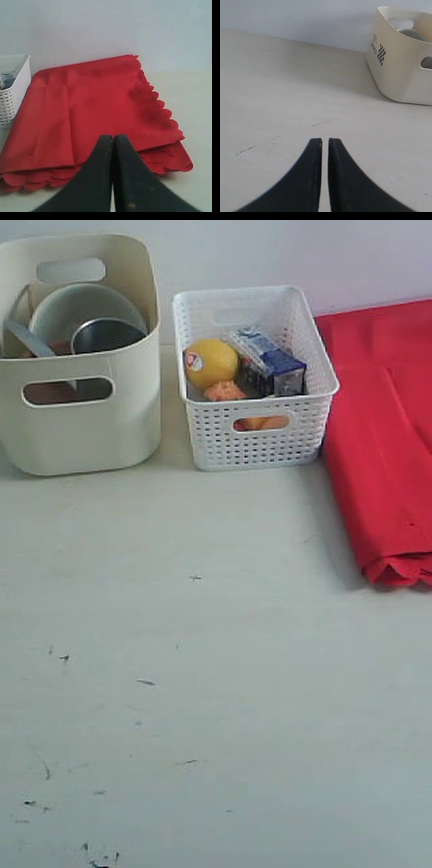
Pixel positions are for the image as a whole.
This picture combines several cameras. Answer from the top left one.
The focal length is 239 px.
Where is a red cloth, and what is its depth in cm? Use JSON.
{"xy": [89, 110], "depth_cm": 52.0}
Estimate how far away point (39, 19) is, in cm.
62.3
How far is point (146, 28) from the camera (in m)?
0.656
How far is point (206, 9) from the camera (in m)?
0.645
